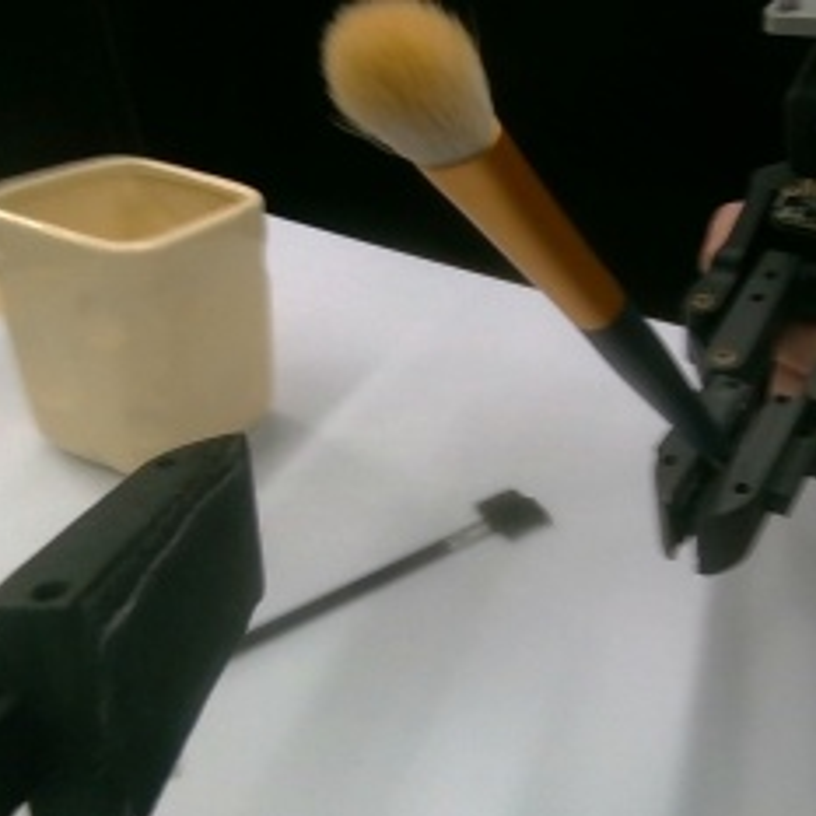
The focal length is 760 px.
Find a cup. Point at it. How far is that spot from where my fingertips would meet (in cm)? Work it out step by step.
Where the fingertips would meet: at (567, 465), depth: about 11.2 cm
Cup: at (113, 376), depth: about 28.4 cm
Ahead = object depth - fingertip depth = 28.4 - 11.2 = 17.2 cm
Right of the fingertips: about -15.4 cm
Down from the fingertips: about -2.3 cm
Distance = sqrt(ahead^2 + right^2 + down^2) = sqrt(17.2^2 + (-15.4)^2 + (-2.3)^2) = 23.2 cm
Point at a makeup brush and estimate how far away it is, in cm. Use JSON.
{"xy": [400, 61], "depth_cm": 5.5}
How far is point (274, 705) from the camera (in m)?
0.245
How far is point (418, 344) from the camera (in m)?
0.448
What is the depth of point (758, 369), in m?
0.198
